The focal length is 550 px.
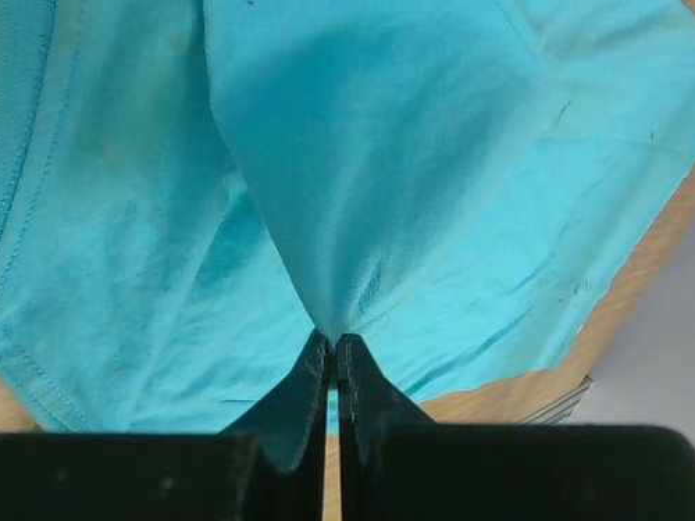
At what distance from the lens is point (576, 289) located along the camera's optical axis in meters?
0.539

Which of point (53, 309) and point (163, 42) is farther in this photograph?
point (53, 309)

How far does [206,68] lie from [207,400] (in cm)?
16.2

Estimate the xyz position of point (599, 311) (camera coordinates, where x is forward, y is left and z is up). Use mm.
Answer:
(653, -304, -62)

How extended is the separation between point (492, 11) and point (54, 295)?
0.189 metres

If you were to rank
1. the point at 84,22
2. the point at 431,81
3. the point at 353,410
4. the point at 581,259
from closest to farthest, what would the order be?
1. the point at 353,410
2. the point at 84,22
3. the point at 431,81
4. the point at 581,259

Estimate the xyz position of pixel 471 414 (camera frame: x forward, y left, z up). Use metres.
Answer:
(0.562, -0.129, -0.160)

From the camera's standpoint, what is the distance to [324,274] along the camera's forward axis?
150 millimetres

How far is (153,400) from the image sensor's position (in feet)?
0.793

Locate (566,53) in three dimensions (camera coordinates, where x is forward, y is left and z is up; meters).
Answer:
(0.295, -0.118, 0.112)

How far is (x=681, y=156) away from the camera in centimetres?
51.3

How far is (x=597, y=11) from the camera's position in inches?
11.57

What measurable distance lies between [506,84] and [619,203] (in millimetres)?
330

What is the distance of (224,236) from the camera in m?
0.215

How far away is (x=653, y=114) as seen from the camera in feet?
1.373

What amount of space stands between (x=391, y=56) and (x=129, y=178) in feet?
0.318

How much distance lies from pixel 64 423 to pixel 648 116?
43.0 centimetres

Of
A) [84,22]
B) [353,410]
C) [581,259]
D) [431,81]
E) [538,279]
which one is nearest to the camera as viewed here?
[353,410]

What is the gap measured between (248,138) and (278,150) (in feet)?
0.037

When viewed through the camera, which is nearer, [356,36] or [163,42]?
[163,42]

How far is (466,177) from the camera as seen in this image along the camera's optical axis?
18.3 centimetres

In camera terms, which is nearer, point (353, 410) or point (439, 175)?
point (353, 410)

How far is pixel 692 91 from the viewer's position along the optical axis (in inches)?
17.35
